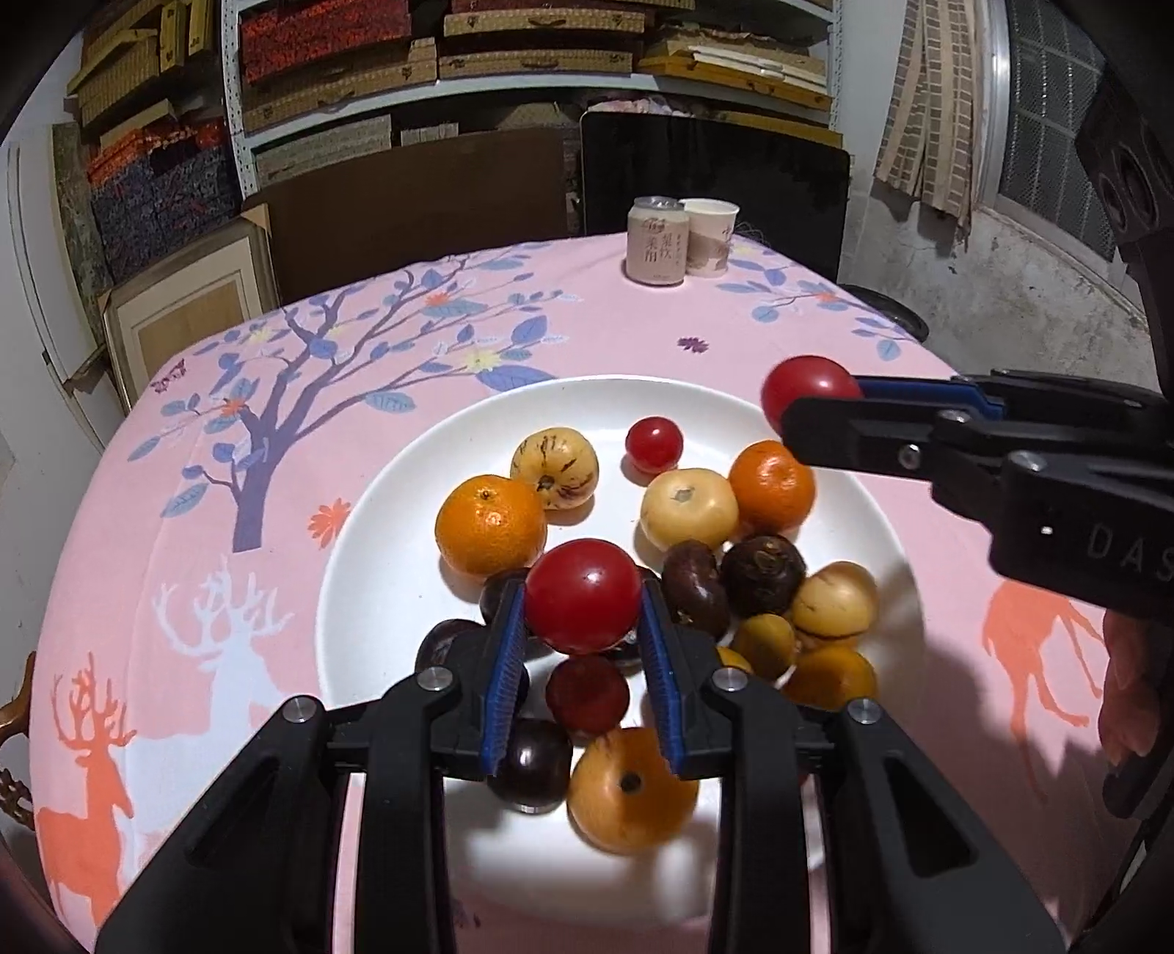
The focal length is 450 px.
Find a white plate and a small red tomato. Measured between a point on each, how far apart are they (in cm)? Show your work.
White plate: at (382, 528), depth: about 19.1 cm
Small red tomato: at (653, 443), depth: about 22.4 cm
Difference in the image plane: about 13.3 cm
Depth difference = 22.4 - 19.1 = 3.3 cm
Distance = sqrt(difference in the image plane^2 + depth difference^2) = sqrt(13.3^2 + 3.3^2) = 13.7 cm
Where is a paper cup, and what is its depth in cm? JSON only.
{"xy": [709, 235], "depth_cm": 42.5}
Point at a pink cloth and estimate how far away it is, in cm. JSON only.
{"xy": [220, 477], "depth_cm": 24.8}
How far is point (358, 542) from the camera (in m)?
0.18
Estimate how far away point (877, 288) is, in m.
1.30
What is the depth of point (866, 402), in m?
0.09
